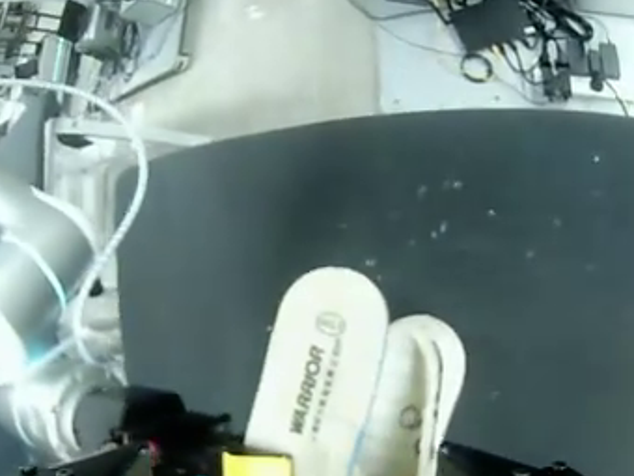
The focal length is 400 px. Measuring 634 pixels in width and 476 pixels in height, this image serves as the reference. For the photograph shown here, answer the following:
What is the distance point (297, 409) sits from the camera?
20.3cm

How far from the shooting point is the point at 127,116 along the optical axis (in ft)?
6.415

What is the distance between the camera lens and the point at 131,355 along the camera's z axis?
2.027ft

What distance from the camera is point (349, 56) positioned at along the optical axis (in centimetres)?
118.4

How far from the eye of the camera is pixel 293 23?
132.3 centimetres

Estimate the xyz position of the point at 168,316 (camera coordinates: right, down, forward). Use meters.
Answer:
(-0.218, 0.110, 0.542)

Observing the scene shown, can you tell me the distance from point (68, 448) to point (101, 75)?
2.445m

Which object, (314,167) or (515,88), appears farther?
(515,88)

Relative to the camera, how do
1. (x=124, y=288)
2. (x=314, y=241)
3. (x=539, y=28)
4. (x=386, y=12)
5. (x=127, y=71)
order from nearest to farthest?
(x=314, y=241) < (x=124, y=288) < (x=539, y=28) < (x=386, y=12) < (x=127, y=71)

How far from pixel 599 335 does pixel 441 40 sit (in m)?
0.936

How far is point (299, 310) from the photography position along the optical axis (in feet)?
0.699

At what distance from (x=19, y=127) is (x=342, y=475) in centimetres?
156.0

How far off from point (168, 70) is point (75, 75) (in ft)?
4.992

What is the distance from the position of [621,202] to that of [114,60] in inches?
96.07

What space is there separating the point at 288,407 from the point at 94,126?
1.290 m

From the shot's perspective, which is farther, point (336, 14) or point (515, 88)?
point (336, 14)

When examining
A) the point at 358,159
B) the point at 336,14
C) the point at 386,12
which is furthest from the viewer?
the point at 336,14

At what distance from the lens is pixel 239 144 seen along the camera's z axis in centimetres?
45.4

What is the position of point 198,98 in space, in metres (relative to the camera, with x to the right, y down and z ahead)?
(-0.504, -0.637, 1.616)

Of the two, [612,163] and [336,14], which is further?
[336,14]

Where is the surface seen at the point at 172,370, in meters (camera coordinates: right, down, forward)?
(-0.220, 0.196, 0.545)

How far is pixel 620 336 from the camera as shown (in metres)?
0.233

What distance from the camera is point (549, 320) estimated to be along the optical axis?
0.880 ft
